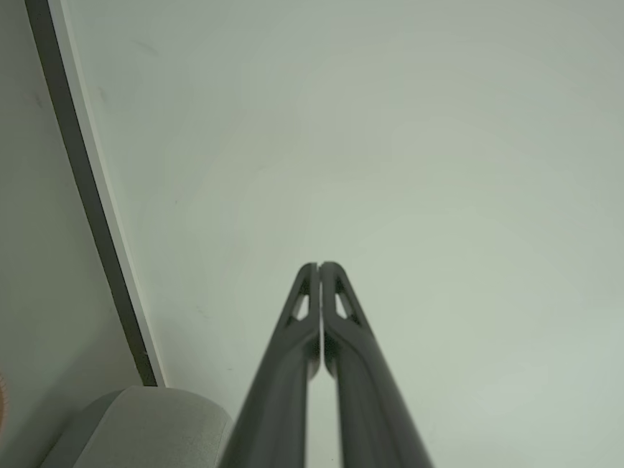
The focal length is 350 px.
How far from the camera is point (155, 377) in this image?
932 mm

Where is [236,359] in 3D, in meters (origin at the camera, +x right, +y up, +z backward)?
(-0.198, -0.331, -0.909)

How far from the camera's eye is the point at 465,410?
0.970 metres

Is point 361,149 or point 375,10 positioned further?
point 361,149

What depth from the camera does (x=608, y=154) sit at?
2.090 ft

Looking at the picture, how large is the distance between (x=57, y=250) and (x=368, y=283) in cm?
63.3

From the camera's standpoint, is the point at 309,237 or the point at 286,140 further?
the point at 309,237

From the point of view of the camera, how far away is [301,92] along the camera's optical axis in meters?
0.615

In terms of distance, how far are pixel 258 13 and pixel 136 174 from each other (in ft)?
1.233

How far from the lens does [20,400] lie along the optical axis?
56.4 cm

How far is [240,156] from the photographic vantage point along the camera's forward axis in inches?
26.33

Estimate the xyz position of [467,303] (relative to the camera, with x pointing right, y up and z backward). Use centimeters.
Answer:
(36.1, -16.3, -80.4)

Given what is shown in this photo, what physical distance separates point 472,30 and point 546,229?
41.7 centimetres

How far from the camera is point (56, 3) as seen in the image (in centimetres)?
55.2

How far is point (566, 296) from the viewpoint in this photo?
0.783 metres

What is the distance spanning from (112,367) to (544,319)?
3.431 ft

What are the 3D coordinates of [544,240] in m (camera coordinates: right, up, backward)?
(0.487, -0.014, -0.722)

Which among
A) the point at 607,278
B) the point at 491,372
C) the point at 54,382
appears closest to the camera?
the point at 54,382

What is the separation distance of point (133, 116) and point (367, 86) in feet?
1.397

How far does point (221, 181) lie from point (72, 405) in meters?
0.553

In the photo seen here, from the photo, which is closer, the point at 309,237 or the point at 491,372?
the point at 309,237

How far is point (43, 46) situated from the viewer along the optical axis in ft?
1.920

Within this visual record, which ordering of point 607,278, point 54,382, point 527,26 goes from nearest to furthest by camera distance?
point 527,26 → point 54,382 → point 607,278
